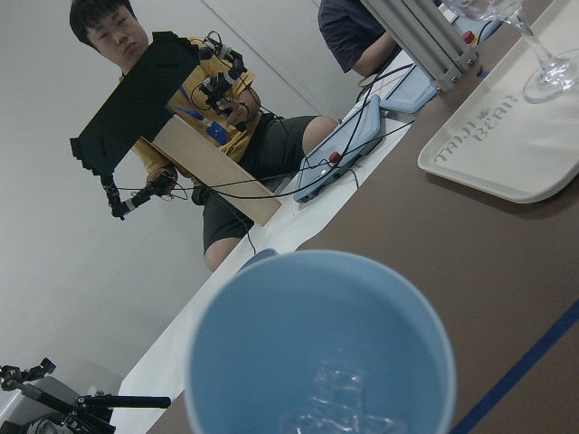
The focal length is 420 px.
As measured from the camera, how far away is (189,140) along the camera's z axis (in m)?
1.157

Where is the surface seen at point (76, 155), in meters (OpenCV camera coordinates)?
(-0.562, -0.167, 1.106)

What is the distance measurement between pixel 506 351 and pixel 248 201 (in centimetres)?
97.5

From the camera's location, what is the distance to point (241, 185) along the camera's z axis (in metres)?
1.208

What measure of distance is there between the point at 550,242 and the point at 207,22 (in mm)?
2267

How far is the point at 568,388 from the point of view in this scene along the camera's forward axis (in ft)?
0.810

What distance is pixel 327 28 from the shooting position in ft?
5.709

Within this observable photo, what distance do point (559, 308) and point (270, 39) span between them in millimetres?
2291

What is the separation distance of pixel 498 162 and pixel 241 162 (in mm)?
1219

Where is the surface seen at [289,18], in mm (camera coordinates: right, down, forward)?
(-5, -1096, 2292)

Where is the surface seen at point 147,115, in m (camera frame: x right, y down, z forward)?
(-0.375, -0.274, 1.104)

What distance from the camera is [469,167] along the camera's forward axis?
0.453 meters

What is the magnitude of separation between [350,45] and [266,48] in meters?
0.728

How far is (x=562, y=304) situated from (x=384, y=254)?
0.215 metres

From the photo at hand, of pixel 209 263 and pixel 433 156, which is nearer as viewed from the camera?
pixel 433 156

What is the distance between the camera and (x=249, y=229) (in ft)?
4.645

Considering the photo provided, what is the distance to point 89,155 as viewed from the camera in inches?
43.71

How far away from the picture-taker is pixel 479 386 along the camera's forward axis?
0.293m

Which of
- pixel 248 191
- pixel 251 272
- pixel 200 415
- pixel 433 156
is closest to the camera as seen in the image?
pixel 200 415

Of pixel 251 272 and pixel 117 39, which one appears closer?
pixel 251 272

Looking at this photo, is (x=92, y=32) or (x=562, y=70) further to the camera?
(x=92, y=32)

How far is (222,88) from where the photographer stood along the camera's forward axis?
1206mm

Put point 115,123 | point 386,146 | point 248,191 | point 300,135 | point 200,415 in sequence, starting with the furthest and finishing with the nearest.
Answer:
point 300,135, point 248,191, point 115,123, point 386,146, point 200,415
